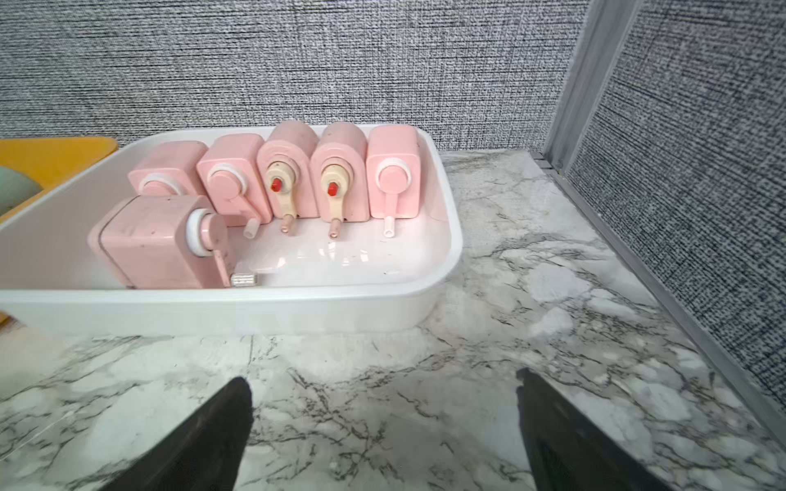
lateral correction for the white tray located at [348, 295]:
left
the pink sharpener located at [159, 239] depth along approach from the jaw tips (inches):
4
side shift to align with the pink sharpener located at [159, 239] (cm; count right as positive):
-16
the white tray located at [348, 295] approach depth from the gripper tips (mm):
64
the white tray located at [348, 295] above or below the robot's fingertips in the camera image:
above
